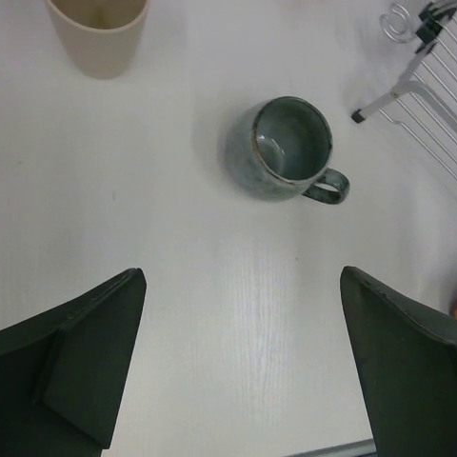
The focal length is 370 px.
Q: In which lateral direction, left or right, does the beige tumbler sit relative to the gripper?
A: Left.
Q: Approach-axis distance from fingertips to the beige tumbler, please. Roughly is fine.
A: 206 millimeters.
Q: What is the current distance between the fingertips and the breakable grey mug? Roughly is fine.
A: 266 millimeters.
